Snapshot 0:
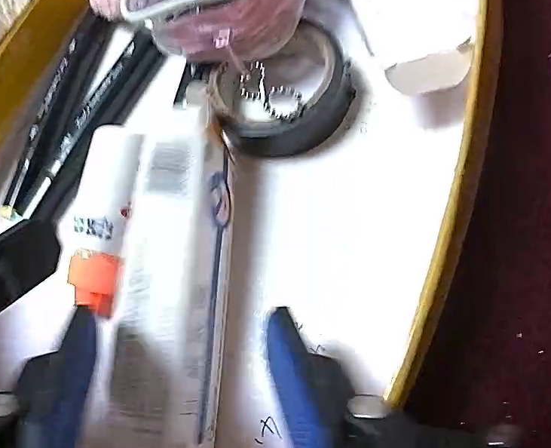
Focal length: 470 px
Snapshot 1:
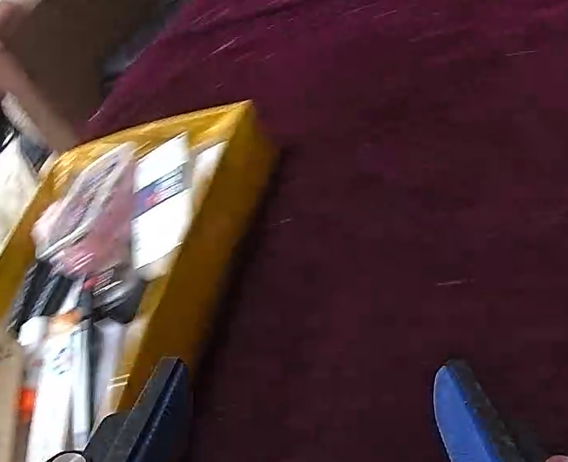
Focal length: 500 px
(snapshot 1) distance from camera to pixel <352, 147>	0.302 metres
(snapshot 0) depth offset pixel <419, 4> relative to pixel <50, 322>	-0.038 metres
